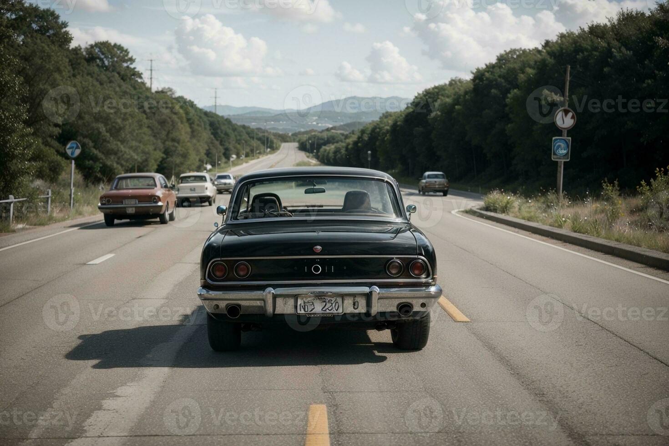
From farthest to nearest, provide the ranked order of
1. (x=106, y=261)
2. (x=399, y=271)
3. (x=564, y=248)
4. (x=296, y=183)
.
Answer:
(x=564, y=248)
(x=106, y=261)
(x=296, y=183)
(x=399, y=271)

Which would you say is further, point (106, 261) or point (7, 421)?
point (106, 261)

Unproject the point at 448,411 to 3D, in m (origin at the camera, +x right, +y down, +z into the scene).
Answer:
(0.76, 1.27, 4.48)

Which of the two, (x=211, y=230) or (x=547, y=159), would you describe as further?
(x=547, y=159)

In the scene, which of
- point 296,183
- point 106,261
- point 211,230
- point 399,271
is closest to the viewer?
point 399,271

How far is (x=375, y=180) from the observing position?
6.83 m

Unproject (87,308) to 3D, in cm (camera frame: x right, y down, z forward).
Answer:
(-303, 104, 815)

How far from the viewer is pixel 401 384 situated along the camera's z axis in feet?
16.6

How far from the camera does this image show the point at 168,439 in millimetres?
4004

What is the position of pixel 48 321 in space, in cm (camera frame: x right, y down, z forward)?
(-317, 109, 736)

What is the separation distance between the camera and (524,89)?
54.3m

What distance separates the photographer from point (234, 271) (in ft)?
18.0

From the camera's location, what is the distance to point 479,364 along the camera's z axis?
559 centimetres

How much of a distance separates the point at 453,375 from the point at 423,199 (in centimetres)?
3462

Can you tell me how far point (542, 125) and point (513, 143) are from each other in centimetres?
1507

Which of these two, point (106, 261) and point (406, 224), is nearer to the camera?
point (406, 224)

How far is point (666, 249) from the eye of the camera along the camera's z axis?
41.8ft

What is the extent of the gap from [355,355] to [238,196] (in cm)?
198

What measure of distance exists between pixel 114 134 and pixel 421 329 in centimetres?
5625

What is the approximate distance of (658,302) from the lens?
852 centimetres

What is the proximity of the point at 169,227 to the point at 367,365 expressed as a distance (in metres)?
15.6

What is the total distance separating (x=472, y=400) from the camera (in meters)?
4.68

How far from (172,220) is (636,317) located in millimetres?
17826
